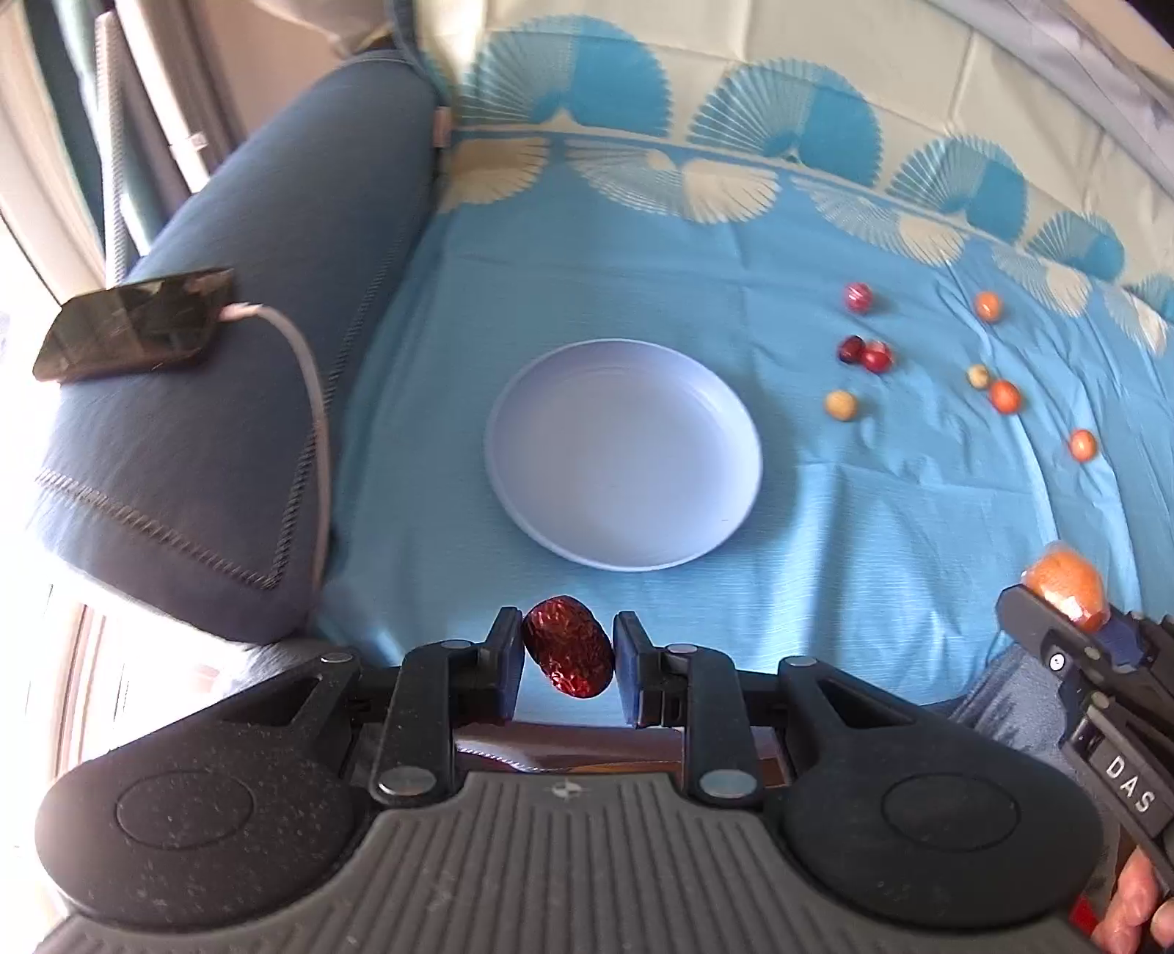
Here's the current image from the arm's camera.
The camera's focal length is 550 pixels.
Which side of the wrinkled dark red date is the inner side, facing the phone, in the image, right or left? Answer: left
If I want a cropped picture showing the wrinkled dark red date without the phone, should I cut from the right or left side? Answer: left
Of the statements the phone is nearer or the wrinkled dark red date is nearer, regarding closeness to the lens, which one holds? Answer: the wrinkled dark red date is nearer
